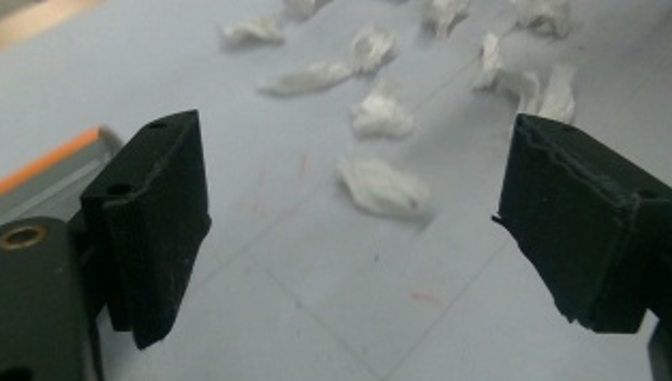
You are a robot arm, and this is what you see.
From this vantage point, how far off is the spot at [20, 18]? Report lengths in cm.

43.9 centimeters.

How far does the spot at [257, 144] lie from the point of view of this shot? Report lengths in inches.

11.0 inches.

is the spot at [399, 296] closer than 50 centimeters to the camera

Yes.

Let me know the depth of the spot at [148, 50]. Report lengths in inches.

13.9 inches.

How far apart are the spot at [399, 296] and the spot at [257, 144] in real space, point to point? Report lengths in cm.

12.7 centimeters.

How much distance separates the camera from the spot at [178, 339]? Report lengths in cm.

20.6 centimeters.

